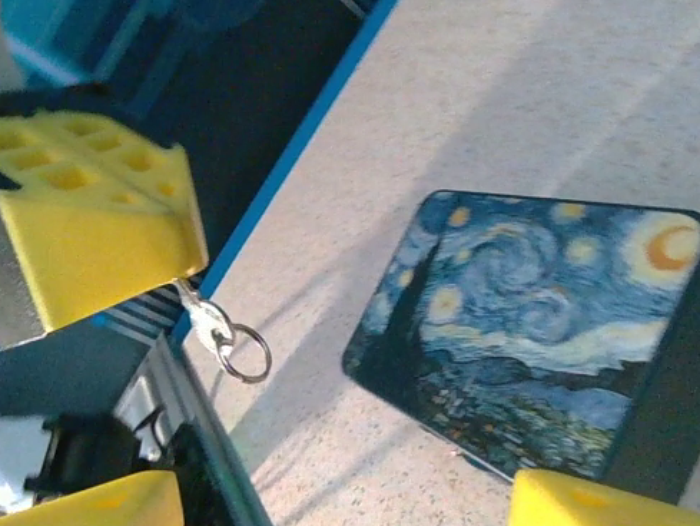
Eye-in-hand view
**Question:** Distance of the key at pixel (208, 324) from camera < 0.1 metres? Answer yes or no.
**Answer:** No

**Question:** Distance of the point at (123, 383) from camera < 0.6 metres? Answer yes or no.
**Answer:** No

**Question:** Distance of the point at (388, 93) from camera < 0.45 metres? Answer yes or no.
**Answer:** No

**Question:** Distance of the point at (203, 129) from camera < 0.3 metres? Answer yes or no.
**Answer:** No

